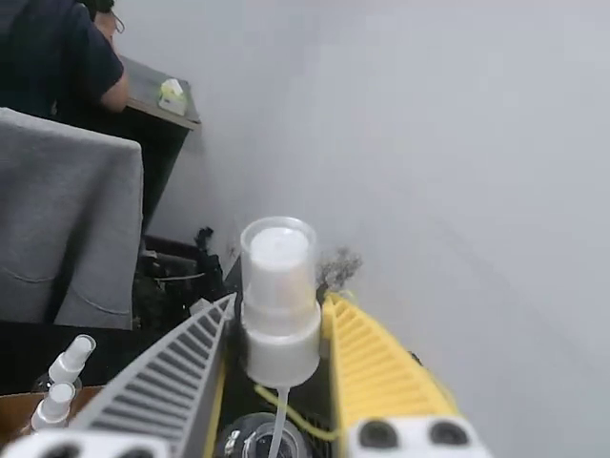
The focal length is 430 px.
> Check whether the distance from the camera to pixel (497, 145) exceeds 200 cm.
no
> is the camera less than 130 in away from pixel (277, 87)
yes
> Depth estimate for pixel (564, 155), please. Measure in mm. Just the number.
722
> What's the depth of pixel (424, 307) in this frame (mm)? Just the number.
909
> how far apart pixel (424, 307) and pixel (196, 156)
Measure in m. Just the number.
1.465
